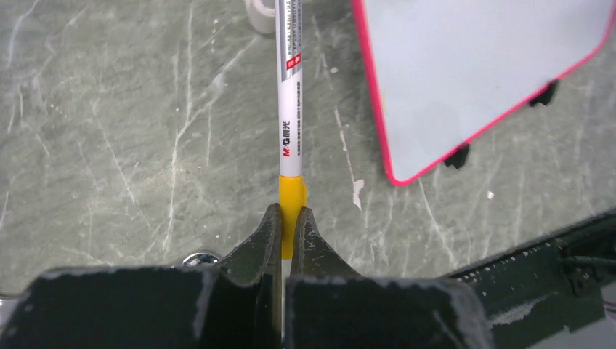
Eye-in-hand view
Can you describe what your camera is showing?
My black gripper fingers are at a white and yellow pen above a grey, marble-patterned surface, with a white panel edged in pink at the upper right and a dark strip-like object at the lower right.
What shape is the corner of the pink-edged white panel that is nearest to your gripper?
Rounded
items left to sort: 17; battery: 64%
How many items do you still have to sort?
17 items
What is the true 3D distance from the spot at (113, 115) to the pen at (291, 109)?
22.9 centimetres.
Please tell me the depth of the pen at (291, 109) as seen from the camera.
12.7 centimetres.
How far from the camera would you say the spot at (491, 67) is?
30.6 centimetres.
